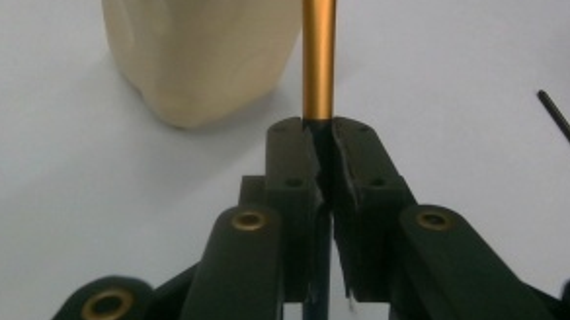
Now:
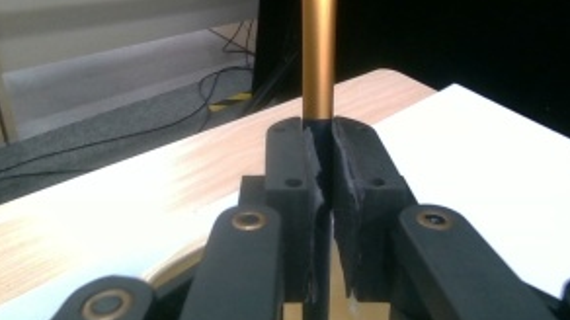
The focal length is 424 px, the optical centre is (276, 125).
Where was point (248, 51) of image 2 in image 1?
out of view
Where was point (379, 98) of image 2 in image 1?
out of view
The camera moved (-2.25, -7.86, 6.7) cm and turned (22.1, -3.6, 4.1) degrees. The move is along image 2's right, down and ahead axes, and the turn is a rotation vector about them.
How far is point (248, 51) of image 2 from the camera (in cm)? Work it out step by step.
Same point in image 1: out of view, so can't triangulate
Depth ≈ 202.4 cm
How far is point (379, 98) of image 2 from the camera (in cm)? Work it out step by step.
Same point in image 1: out of view, so can't triangulate
Depth ≈ 51.9 cm
